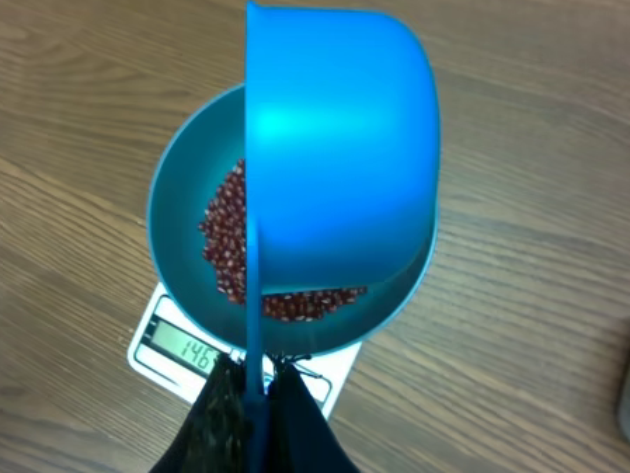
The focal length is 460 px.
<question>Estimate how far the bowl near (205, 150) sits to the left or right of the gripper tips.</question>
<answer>Left by 44 mm.</answer>
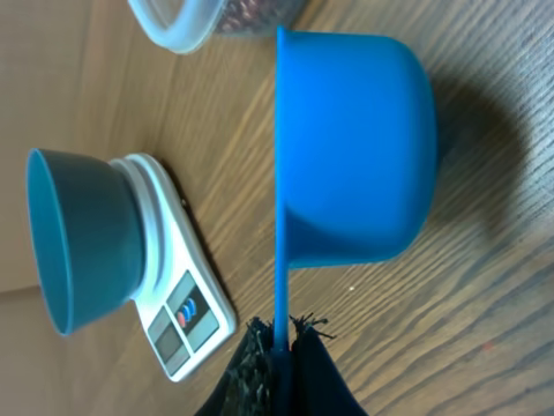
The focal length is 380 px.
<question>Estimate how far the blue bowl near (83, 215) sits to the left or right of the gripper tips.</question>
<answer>Left by 158 mm.</answer>
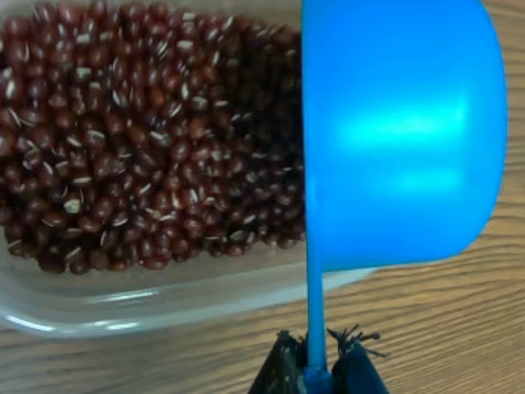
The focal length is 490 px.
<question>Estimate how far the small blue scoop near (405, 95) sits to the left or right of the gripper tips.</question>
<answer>Right by 15 mm.</answer>
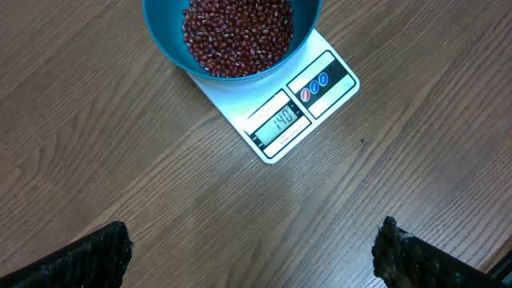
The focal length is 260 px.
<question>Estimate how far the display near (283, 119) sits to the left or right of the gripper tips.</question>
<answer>Right by 32 mm.</answer>
